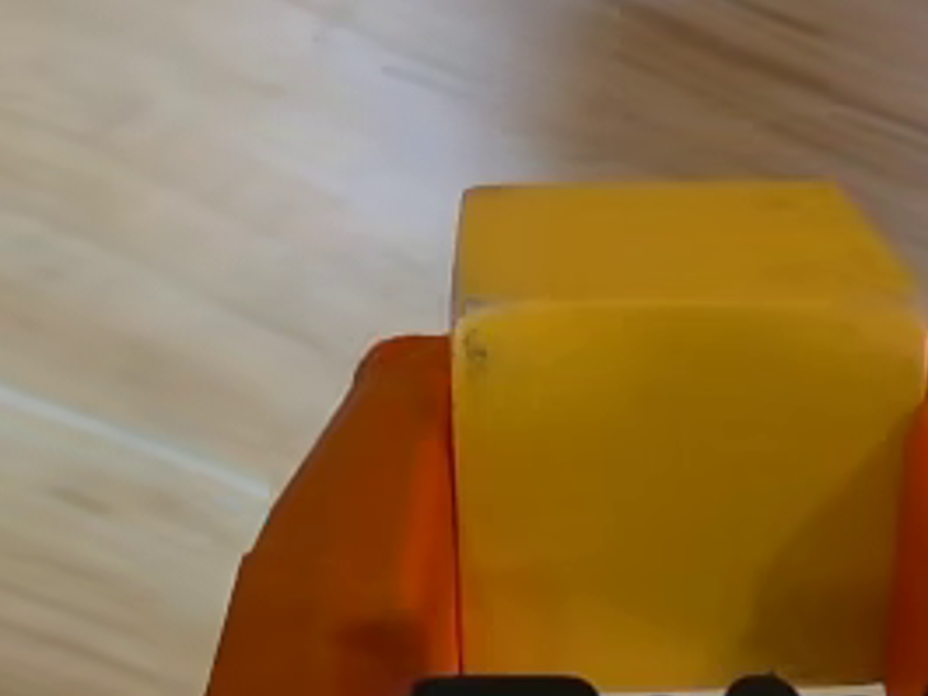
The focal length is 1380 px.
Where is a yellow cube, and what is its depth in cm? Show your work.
Position in the image: (688, 361)
Opposite edges: (456, 435), (901, 435)
Span in pixels = 901 − 456 = 445 px
Physical span ≈ 4.0 cm
Depth = focal length × physical span ÷ span in pixels = 1380 × 4.0 ÷ 445 = 12.4 cm
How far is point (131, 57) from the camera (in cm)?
20.1
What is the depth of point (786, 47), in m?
0.20
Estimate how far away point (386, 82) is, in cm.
20.1
